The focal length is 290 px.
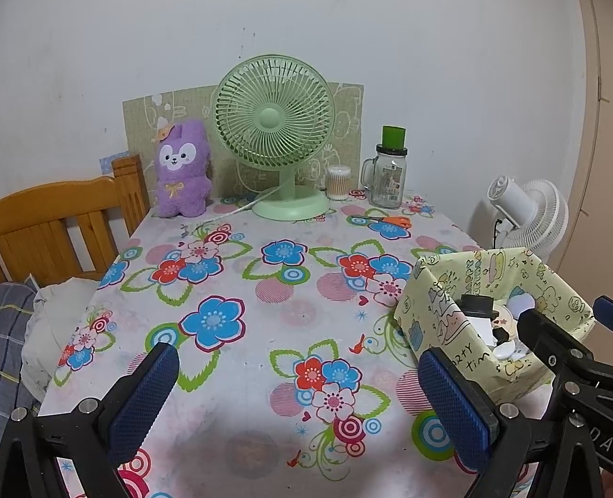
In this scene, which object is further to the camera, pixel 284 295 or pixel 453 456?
pixel 284 295

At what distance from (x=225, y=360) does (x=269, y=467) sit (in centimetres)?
12.7

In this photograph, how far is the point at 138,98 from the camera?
0.535m

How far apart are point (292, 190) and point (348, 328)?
36.9 centimetres

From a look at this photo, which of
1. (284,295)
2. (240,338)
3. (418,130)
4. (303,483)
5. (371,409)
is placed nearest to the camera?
(303,483)

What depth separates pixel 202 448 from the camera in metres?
0.194

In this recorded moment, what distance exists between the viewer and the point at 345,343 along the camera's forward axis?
0.308m

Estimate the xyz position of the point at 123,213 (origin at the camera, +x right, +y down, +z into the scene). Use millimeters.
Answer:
(-467, -97, 626)

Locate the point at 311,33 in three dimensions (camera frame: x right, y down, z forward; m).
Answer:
(0.016, -0.507, 0.537)

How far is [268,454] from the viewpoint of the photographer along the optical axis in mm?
196

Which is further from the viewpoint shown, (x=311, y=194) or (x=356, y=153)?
(x=356, y=153)

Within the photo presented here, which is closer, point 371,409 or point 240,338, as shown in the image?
point 371,409

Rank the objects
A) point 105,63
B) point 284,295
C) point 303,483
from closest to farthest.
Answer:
point 303,483 → point 284,295 → point 105,63

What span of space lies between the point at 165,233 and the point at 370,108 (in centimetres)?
56.5

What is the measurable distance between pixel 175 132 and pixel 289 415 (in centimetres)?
60.7

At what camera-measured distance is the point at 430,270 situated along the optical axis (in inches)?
11.19

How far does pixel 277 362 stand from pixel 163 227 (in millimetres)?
415

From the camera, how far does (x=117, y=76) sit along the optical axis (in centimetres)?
49.0

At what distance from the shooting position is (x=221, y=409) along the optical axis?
231 millimetres

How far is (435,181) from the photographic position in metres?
0.785

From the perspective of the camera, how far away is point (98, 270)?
0.698 metres

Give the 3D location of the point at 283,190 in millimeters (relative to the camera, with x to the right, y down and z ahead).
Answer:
(-49, -126, 610)

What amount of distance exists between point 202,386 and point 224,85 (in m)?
0.452
